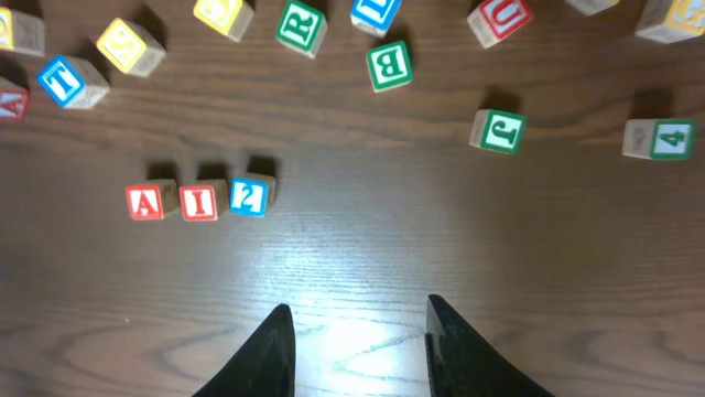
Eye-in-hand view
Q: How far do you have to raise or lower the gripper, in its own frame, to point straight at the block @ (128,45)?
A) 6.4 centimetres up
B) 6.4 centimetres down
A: A) 6.4 centimetres up
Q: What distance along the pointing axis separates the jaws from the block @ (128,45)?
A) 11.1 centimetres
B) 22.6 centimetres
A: B) 22.6 centimetres
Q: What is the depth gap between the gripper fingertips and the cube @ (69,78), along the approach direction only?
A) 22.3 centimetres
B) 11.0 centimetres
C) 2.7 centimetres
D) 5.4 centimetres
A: A) 22.3 centimetres
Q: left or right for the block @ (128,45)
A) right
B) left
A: B) left
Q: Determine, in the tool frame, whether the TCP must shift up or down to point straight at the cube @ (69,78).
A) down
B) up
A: B) up
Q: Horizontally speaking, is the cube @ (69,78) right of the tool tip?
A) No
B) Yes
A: A) No
